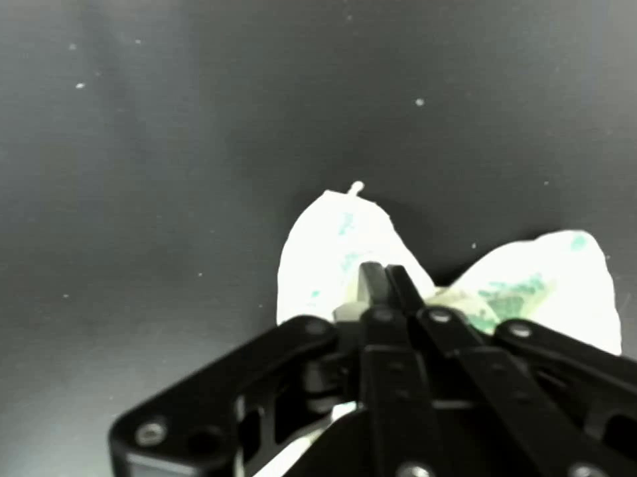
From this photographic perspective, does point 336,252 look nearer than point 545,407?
No

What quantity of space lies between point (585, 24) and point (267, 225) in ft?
0.412

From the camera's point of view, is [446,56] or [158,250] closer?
[446,56]

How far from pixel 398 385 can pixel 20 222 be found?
0.179 m

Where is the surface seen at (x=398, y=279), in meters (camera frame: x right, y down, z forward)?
(0.025, 0.013, 0.154)

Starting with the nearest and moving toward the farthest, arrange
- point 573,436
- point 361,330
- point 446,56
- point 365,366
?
point 573,436
point 365,366
point 361,330
point 446,56

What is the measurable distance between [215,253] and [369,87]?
0.090 metres

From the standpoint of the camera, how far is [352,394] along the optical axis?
126 mm

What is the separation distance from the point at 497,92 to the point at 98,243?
0.540 feet

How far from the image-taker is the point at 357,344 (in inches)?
4.77

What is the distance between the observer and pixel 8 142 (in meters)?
0.183

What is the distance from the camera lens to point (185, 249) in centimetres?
20.0

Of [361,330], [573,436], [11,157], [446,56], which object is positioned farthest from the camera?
[11,157]

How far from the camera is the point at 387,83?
0.546ft

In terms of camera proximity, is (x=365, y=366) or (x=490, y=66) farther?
(x=490, y=66)

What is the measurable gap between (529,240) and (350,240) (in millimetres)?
69

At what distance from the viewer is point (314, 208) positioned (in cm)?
18.6

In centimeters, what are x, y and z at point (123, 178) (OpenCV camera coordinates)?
(-7.6, -2.3, 18.7)

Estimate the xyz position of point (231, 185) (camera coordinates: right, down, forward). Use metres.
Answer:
(-0.034, -0.021, 0.186)

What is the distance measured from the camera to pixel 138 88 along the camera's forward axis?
0.562ft

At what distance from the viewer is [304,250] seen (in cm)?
18.4

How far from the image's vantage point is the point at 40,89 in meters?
0.173

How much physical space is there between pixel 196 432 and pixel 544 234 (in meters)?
0.152
